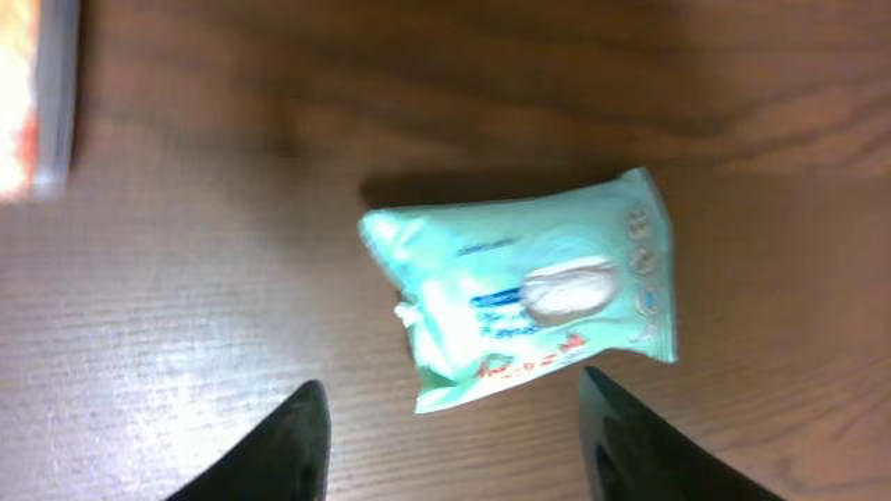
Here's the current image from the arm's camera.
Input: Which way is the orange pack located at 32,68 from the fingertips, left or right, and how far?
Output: 3.9 inches left or so.
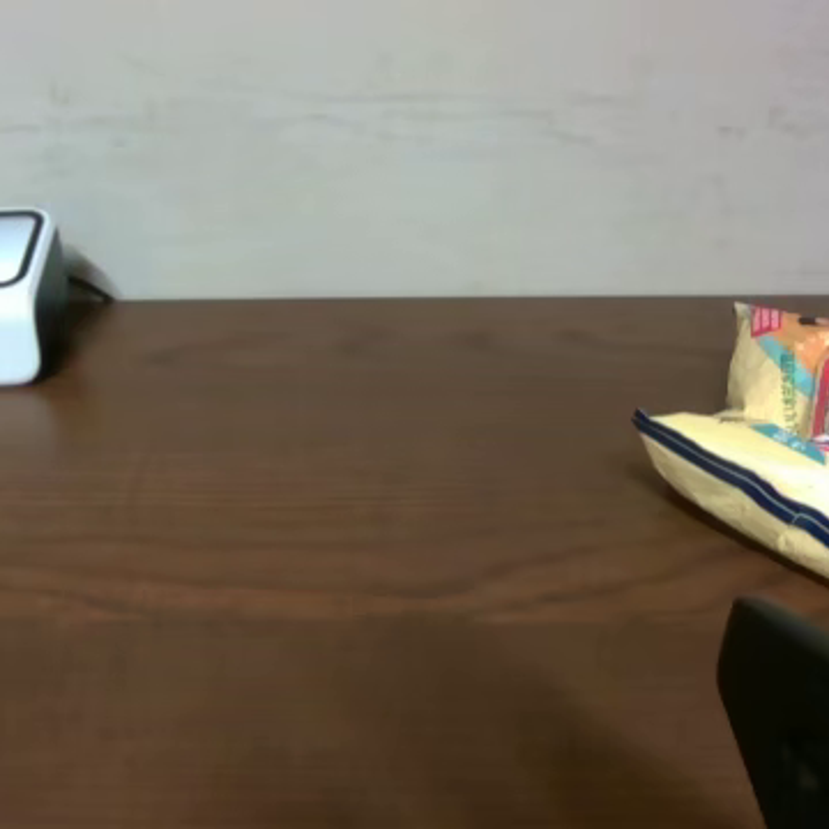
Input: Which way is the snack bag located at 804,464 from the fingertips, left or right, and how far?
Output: 8.3 inches right or so.
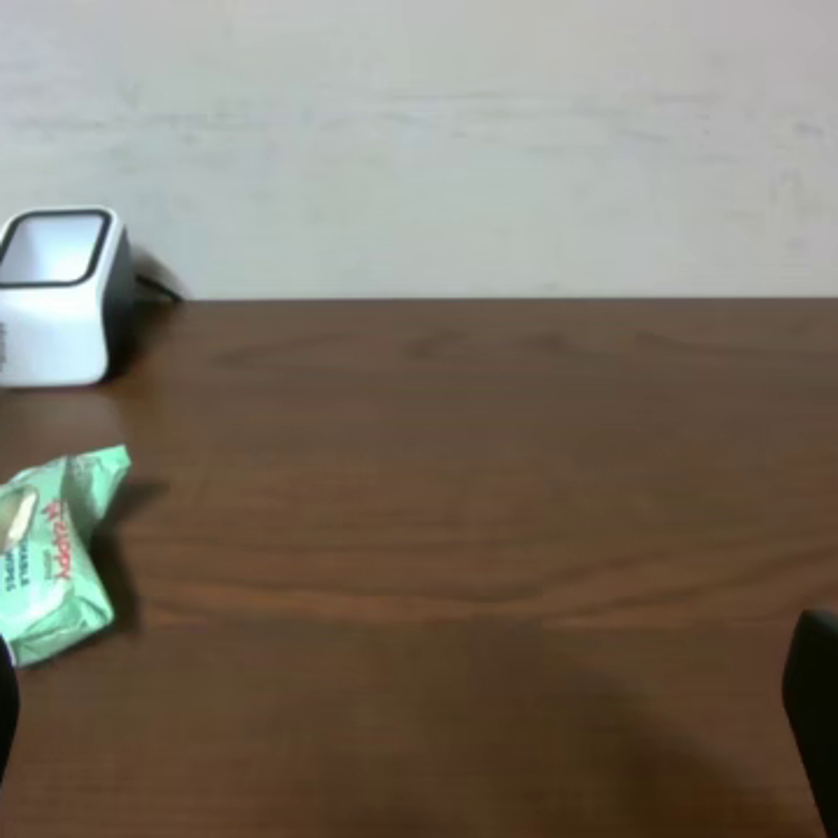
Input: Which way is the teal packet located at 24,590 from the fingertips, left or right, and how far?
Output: 5.6 inches left or so.
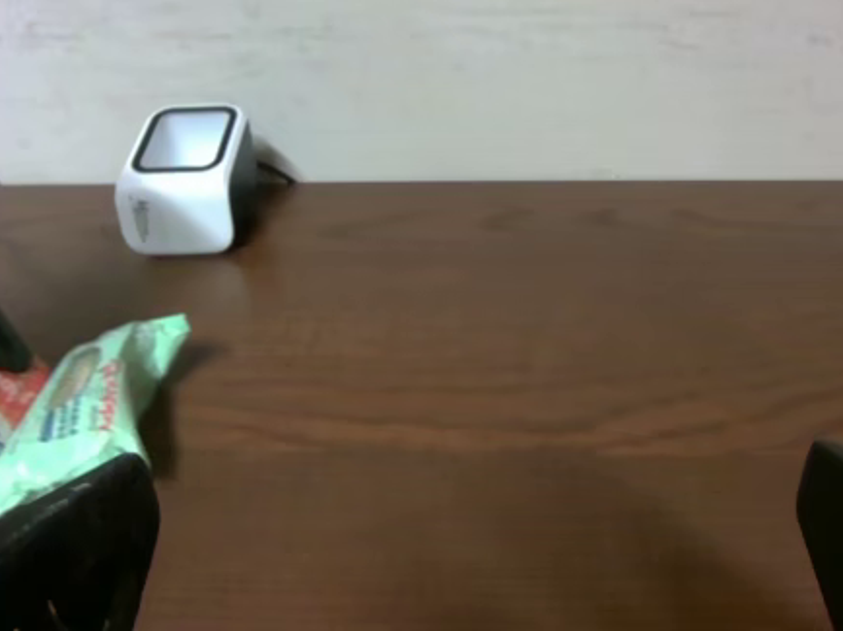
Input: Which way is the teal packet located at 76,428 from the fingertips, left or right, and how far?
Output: 7.0 inches left or so.
